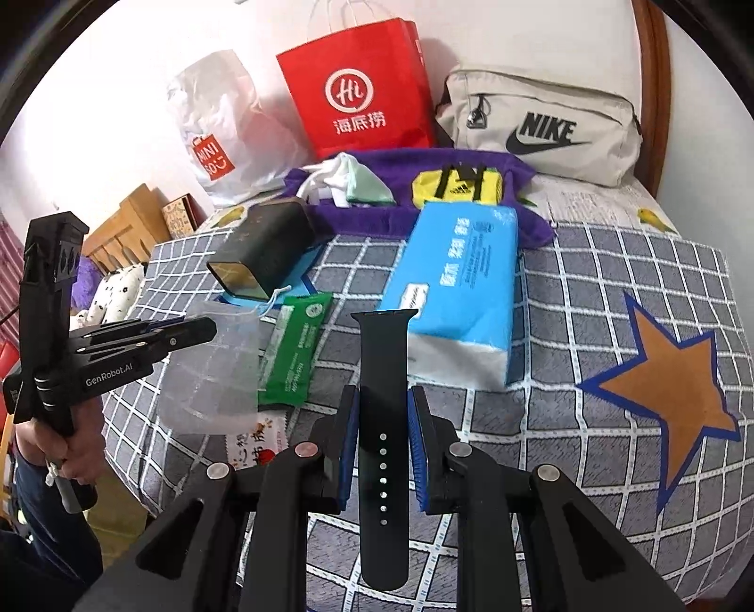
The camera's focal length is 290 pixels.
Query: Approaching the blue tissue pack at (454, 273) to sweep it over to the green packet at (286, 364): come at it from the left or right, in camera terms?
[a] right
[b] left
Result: [a] right
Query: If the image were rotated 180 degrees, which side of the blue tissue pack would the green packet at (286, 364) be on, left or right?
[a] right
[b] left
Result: [a] right
